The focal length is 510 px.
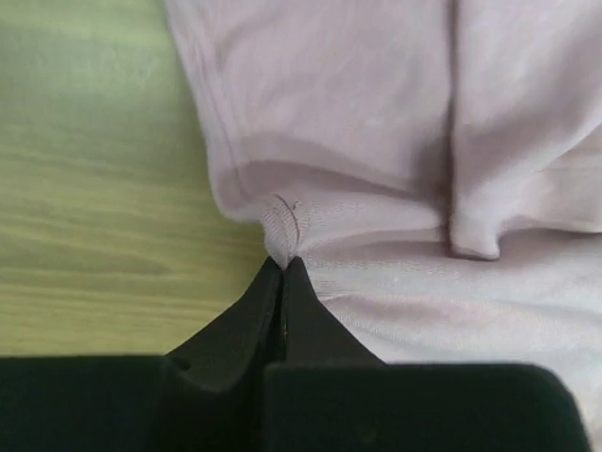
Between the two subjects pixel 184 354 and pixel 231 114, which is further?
pixel 231 114

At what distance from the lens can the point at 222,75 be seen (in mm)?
149

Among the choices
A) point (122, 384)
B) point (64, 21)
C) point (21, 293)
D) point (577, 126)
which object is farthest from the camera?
point (21, 293)

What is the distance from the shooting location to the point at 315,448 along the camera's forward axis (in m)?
0.03

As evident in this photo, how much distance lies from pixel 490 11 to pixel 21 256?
17.5 centimetres

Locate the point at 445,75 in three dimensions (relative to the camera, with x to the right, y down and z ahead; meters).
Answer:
(0.045, -0.047, 0.156)

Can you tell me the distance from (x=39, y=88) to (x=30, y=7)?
2.3cm

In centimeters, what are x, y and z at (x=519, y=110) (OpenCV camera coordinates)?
(7.0, -3.7, 16.2)

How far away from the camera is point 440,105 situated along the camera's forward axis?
161mm

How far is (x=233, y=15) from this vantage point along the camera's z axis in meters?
0.14

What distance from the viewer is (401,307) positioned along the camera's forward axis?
19.2 cm

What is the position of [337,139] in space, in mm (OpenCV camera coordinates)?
(12, -28, 164)

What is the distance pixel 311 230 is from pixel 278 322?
68 mm

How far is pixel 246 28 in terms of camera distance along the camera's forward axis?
0.14m

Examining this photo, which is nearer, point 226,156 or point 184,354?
point 184,354

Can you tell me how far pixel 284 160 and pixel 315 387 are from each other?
0.14m

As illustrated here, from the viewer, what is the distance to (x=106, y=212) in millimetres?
175

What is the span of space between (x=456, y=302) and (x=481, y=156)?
5.8 centimetres

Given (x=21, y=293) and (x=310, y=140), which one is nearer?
(x=310, y=140)

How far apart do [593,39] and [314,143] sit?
9.1 cm

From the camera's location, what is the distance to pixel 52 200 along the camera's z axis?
0.558 feet

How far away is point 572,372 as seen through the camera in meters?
0.23

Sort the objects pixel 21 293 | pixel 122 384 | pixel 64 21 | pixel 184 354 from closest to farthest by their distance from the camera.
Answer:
pixel 122 384 → pixel 184 354 → pixel 64 21 → pixel 21 293
